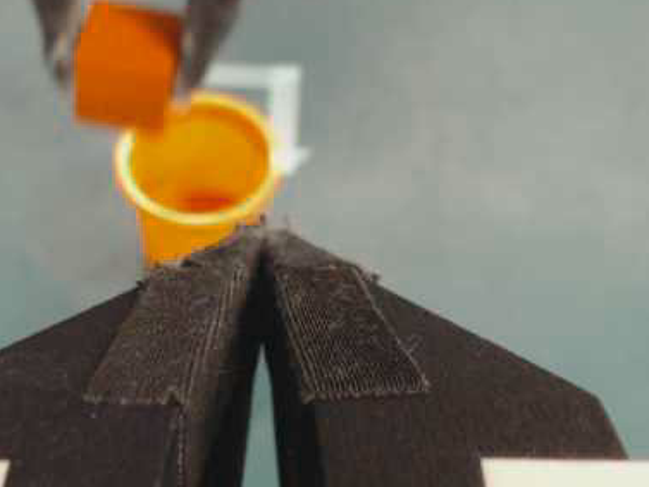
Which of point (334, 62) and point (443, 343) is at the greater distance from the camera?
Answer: point (334, 62)
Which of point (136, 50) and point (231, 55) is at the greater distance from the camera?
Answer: point (231, 55)
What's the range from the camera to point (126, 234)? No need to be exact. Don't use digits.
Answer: forty-four centimetres
